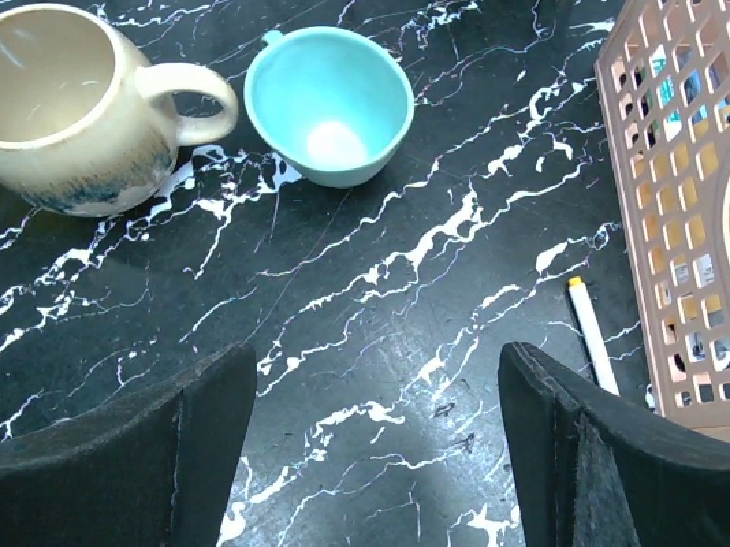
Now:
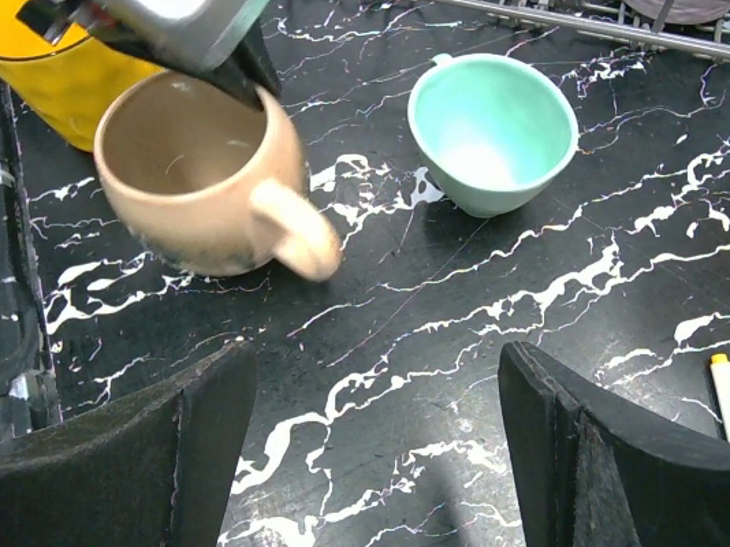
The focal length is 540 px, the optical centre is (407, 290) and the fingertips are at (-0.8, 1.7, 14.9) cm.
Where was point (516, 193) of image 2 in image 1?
[367, 166]
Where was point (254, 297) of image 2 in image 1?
[138, 310]
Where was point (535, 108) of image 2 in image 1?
[372, 76]
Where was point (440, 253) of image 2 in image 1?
[311, 231]
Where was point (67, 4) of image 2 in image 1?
out of view
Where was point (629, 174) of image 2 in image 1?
[477, 119]
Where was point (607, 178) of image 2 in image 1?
[457, 126]
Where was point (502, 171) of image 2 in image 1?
[353, 143]
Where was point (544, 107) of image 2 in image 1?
[380, 74]
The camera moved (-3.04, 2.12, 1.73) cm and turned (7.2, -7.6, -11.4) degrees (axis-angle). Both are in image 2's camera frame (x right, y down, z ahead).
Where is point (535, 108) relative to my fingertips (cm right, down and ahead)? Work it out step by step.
Same point in image 1: (372, 76)
Lens distortion: small
Without the rotation = (372, 76) rotated by (-7.2, 7.6, 11.4) degrees = (478, 154)
Parallax in x = 478 - 535 = -57 px
Pixels from centre = 478 - 407 = 71 px
Depth = (focal length * move right - pixels from centre * move ahead) / parallax = (540 * (-3.04) - 71 * 1.73) / (-57) = (-1641.6 - 122.83) / (-57) = -1764.43 / (-57) = 31.0 cm
Right of the camera = (x - centre x) * depth / focal length = (535 - 407) * 31.0 / 540 = 7.3 cm
Down from the camera = (y - centre y) * depth / focal length = (108 - 290) * 31.0 / 540 = -10.4 cm
From the fingertips = (right, down, depth) - fingertips = (7.3, -10.4, 31.0) - (-0.8, 1.7, 14.9) = (8.1, -12.1, 16.1) cm
Between the fingers? no
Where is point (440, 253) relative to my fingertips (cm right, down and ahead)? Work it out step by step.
Same point in image 1: (311, 231)
Lens distortion: small
Without the rotation = (311, 231) rotated by (-7.2, 7.6, 11.4) degrees = (390, 289)
Parallax in x = 390 - 440 = -50 px
Pixels from centre = 390 - 407 = -17 px
Depth = (focal length * move right - pixels from centre * move ahead) / parallax = (540 * (-3.04) - (-17) * 1.73) / (-50) = (-1641.6 - (-29.41)) / (-50) = -1612.19 / (-50) = 32.2 cm
Right of the camera = (x - centre x) * depth / focal length = (440 - 407) * 32.2 / 540 = 2.0 cm
Down from the camera = (y - centre y) * depth / focal length = (253 - 290) * 32.2 / 540 = -2.2 cm
From the fingertips = (right, down, depth) - fingertips = (2.0, -2.2, 32.2) - (-0.8, 1.7, 14.9) = (2.8, -3.9, 17.3) cm
Between the fingers? no
